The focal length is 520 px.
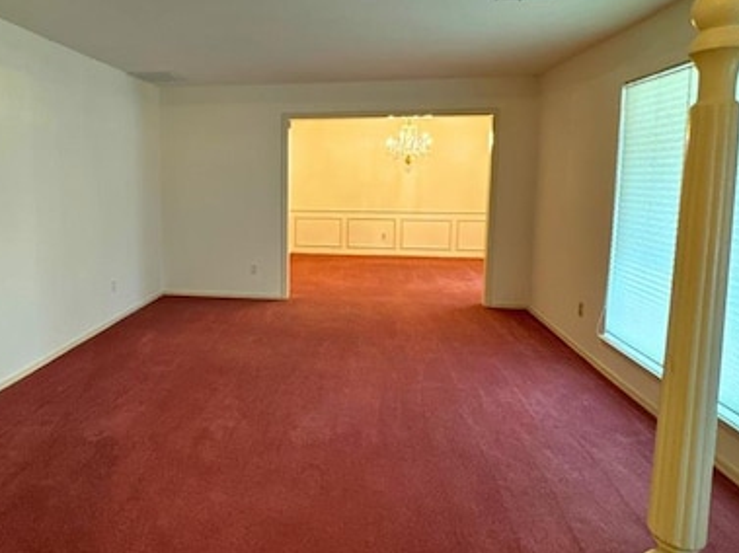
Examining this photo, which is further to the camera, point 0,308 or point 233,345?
point 233,345

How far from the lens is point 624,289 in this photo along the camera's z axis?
12.5ft

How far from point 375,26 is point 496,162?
259cm

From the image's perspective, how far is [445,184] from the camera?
9.00 meters

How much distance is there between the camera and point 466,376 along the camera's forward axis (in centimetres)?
383

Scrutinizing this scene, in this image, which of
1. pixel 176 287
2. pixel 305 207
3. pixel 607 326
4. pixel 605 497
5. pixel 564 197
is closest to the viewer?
pixel 605 497

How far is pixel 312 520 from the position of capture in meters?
2.17

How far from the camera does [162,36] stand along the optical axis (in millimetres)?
3225

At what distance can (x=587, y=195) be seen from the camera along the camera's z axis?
4322 millimetres

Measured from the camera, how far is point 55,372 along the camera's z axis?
11.1 feet

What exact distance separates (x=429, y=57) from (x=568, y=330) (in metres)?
2.54

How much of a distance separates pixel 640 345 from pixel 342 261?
5172 millimetres

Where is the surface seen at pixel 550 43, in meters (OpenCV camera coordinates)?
(1.30, -1.75, 3.97)

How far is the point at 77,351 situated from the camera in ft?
12.5

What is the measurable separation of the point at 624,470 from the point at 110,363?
3.20 m

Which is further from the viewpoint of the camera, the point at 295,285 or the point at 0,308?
the point at 295,285

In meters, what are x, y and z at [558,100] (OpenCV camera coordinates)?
(1.64, -1.61, 4.86)

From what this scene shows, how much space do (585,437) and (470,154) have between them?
6.59m

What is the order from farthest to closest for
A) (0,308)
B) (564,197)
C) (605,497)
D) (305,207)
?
(305,207), (564,197), (0,308), (605,497)

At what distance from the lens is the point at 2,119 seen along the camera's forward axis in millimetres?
2872

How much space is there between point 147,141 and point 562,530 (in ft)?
15.6

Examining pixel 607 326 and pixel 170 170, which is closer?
pixel 607 326

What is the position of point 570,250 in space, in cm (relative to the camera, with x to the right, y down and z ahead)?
(162, -26, 468)
